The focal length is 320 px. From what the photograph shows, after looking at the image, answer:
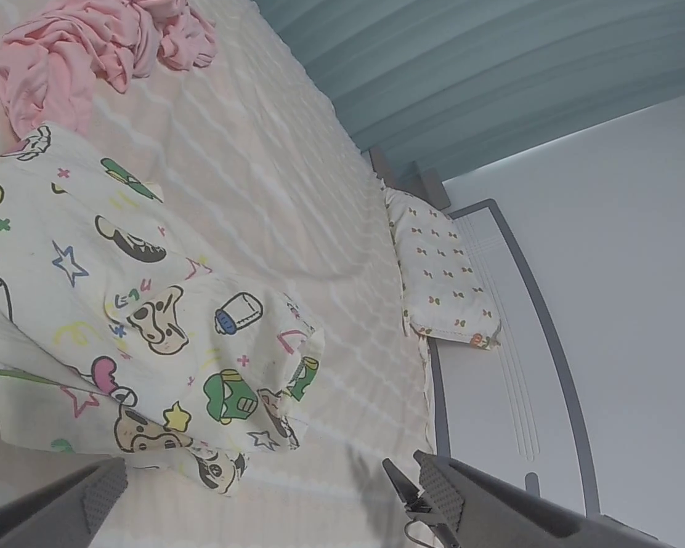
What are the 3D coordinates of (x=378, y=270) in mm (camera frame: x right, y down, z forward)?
(95, -9, 854)

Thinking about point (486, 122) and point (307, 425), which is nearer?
point (307, 425)

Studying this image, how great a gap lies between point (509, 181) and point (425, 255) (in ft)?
2.57

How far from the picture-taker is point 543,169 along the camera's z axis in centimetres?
147.4

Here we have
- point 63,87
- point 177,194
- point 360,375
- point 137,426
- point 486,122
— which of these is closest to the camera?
point 137,426

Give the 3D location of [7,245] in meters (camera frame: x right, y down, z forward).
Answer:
(-0.154, -0.018, 0.099)

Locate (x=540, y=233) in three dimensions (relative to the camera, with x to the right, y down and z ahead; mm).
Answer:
(843, -180, 1290)

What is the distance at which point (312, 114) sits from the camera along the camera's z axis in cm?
87.8

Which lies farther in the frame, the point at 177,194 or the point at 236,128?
the point at 236,128

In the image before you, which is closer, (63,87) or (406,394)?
(63,87)

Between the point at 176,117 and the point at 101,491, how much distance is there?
1.274 ft

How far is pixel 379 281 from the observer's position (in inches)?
32.75

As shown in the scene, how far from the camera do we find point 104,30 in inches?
8.13

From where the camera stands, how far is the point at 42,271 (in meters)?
0.11

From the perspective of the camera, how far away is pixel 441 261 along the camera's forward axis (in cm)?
117.6

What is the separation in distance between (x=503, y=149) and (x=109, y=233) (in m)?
1.91

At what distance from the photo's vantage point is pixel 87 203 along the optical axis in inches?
5.89

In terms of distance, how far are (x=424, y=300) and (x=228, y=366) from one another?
33.54 inches

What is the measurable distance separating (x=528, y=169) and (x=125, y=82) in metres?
1.74

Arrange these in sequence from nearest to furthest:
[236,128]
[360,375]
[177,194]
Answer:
[177,194]
[236,128]
[360,375]

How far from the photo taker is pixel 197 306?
20.4cm

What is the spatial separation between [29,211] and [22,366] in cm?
8.1

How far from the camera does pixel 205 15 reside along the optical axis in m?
0.49
